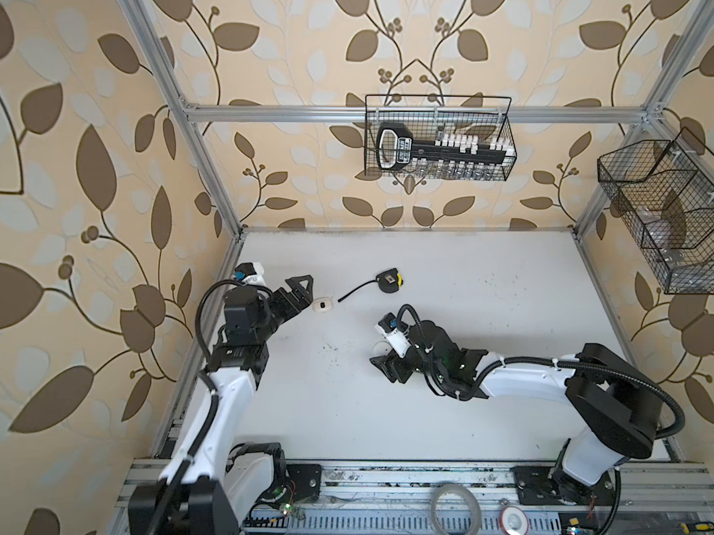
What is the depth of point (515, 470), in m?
0.78
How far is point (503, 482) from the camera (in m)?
0.76
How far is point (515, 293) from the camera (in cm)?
106.7
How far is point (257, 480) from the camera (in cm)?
58.9
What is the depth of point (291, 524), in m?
0.71
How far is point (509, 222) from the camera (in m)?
1.24
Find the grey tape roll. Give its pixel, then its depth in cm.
(463, 490), 70.7 cm
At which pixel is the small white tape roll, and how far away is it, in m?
(512, 519), 0.707 m
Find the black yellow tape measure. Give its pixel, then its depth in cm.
(389, 281), 105.0 cm
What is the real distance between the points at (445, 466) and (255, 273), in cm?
57.5
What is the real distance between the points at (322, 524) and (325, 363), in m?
0.34
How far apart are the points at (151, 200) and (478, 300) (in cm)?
88.0
